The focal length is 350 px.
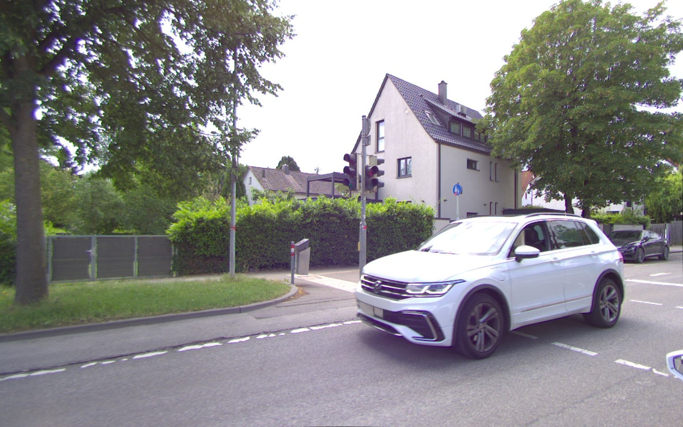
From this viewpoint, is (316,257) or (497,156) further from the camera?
(497,156)

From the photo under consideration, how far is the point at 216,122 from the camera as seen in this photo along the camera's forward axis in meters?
7.53

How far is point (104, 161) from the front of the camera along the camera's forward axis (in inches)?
305

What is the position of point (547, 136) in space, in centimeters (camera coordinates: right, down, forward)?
(1198, -454, 2066)

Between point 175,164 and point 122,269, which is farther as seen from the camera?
point 122,269

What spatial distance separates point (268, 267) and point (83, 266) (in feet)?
20.4

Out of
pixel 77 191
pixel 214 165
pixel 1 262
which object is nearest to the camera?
pixel 214 165

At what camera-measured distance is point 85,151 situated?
814 centimetres

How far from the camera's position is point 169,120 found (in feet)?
22.2

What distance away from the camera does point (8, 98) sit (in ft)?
17.7

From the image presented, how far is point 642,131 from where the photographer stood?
20043 mm

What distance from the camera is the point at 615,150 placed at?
22613mm

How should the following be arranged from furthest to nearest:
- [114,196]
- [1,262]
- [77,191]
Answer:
[77,191], [114,196], [1,262]

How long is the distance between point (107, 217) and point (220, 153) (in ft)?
75.0

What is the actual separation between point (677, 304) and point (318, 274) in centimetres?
796

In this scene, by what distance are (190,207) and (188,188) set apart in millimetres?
6257

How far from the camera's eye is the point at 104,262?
1226cm

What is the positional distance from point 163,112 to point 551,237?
23.2ft

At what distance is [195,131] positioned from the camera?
866cm

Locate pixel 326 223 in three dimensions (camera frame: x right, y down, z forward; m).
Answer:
(-0.71, 0.28, 14.01)

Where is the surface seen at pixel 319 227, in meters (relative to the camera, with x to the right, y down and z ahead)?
(-0.98, 0.45, 13.93)

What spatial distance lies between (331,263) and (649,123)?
17.0 metres

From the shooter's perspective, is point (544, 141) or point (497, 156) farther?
point (497, 156)
